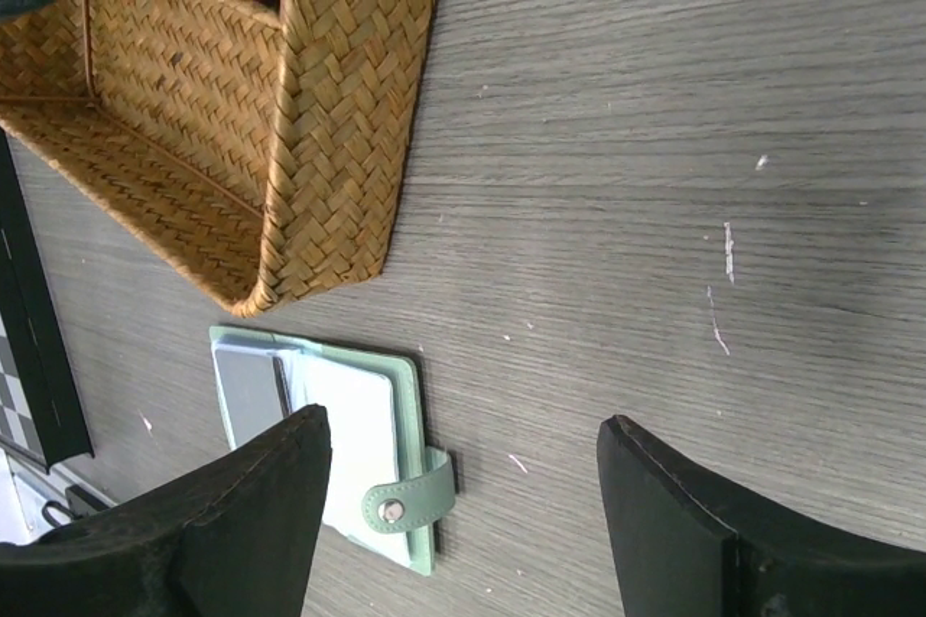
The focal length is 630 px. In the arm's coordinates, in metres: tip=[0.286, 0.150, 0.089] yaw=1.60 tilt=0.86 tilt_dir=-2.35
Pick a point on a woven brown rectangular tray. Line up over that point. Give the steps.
Woven brown rectangular tray: at (214, 109)
Where the gripper would land: (612, 347)
Offset right in the image ~ -0.212 m
Offset up in the image ~ 0.081 m
Image right, in the arm's axes = (cos(yaw), sin(yaw)) = (cos(1.60), sin(1.60)) = (-0.029, 1.000)
Image up, in the arm's axes = (-sin(yaw), cos(yaw)) = (-1.000, -0.029)
Move = offset right * image right + offset up * image up = -0.212 * (-0.029, 1.000) + 0.081 * (-1.000, -0.029) = (-0.075, -0.214) m
New position = tip + move = (0.286, 0.150) + (-0.075, -0.214) = (0.211, -0.064) m
Distance to move = sqrt((-0.075)**2 + (-0.214)**2) = 0.227 m
Lined up to begin with (within 0.02 m)? 0.227 >= 0.02, so no
